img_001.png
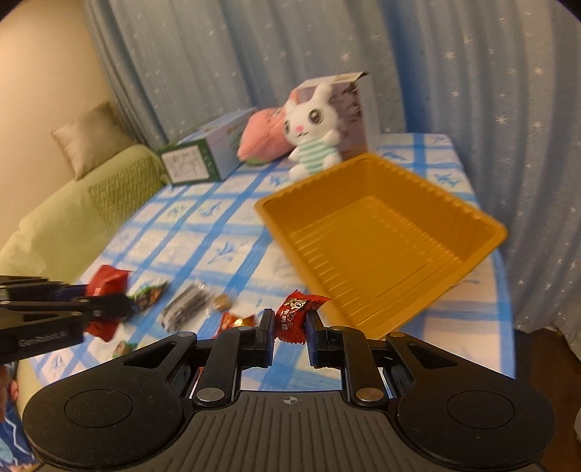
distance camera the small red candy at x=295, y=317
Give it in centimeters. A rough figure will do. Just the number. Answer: 13
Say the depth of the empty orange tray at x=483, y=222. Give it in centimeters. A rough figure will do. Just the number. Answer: 25
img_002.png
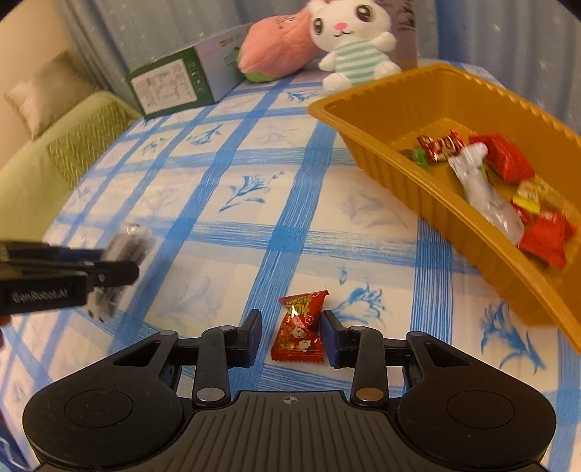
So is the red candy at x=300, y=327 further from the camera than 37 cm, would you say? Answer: no
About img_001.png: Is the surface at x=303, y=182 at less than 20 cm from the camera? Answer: no
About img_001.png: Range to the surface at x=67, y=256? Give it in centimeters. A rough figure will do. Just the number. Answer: 113
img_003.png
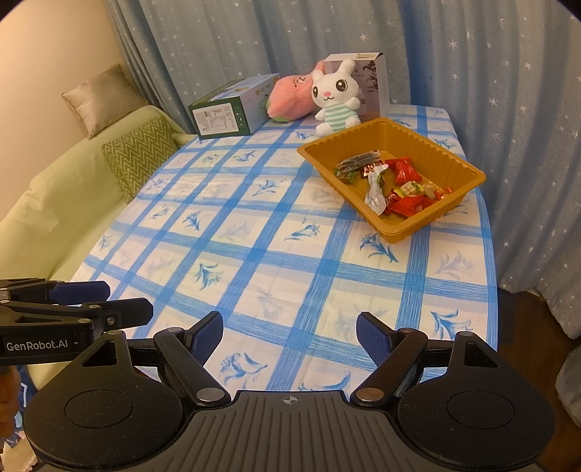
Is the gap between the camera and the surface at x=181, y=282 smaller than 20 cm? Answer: no
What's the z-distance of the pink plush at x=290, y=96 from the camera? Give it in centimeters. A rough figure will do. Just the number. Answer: 67
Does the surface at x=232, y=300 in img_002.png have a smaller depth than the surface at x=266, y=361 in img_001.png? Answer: no
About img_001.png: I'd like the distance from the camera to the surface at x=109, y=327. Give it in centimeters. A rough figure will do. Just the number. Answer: 16
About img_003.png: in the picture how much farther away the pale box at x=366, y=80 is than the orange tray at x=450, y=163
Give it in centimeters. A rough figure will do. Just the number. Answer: 16
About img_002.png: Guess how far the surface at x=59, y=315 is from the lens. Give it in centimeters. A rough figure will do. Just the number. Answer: 23
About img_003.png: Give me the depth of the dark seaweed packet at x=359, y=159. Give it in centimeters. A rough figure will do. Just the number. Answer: 48
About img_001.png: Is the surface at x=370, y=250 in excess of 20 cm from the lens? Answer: yes
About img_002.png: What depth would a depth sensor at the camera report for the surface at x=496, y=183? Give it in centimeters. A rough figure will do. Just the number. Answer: 20
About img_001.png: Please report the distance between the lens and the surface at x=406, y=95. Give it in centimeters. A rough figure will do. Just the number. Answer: 59
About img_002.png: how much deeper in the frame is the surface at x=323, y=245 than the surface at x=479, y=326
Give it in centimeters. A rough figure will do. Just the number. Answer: 7
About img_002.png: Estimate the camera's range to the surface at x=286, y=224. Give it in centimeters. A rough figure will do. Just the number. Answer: 23
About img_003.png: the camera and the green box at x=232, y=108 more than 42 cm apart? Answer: yes
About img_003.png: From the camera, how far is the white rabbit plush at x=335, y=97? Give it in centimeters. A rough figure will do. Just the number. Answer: 55
